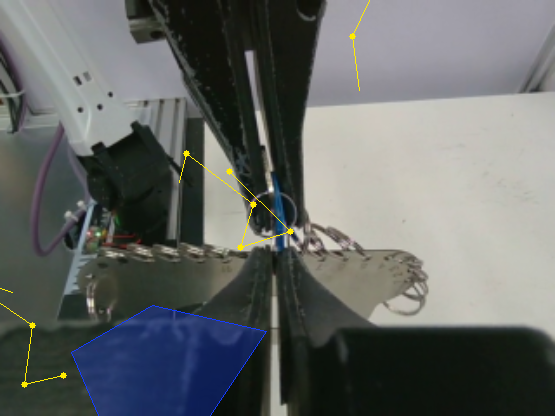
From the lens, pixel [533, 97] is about 0.74 meters away.
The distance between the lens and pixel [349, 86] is 0.75 meters.
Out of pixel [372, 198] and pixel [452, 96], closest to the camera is pixel [372, 198].
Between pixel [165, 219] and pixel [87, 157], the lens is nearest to pixel [87, 157].
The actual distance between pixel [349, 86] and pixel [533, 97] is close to 0.37 meters.
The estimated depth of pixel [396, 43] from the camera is 0.69 meters.
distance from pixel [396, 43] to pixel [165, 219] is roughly 0.53 meters
